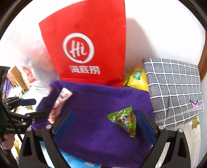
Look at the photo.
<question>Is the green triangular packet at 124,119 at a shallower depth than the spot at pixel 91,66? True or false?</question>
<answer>True</answer>
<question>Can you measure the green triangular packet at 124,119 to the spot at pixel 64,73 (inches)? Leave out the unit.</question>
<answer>9.3</answer>
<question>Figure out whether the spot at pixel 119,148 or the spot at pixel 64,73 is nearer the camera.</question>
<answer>spot at pixel 119,148</answer>
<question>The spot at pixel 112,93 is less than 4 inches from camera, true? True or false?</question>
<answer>False</answer>
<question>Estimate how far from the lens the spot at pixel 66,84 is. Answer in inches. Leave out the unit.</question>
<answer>10.5</answer>
